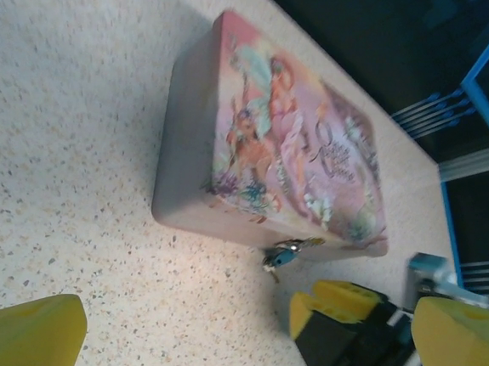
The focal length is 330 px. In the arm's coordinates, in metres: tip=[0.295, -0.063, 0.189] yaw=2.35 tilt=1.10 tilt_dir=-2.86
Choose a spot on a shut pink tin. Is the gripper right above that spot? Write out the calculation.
Shut pink tin: at (269, 149)
Where the gripper would land: (61, 325)
Gap right in the picture ≈ 0.100 m
Gap up in the picture ≈ 0.133 m
Picture right, in the arm's axes = (cos(yaw), sin(yaw)) = (cos(2.35), sin(2.35)) = (-0.703, 0.711)
Picture up, in the arm's axes = (-sin(yaw), cos(yaw)) = (-0.711, -0.703)
Move = gap right × picture right + gap up × picture up = 0.100 × (-0.703, 0.711) + 0.133 × (-0.711, -0.703) = (-0.165, -0.022) m
Target = tip + move = (0.295, -0.063) + (-0.165, -0.022) = (0.130, -0.085) m
Distance to move = √((-0.165)² + (-0.022)²) = 0.166 m
Lined up (within 0.02 m)? 0.166 ≥ 0.02, so no
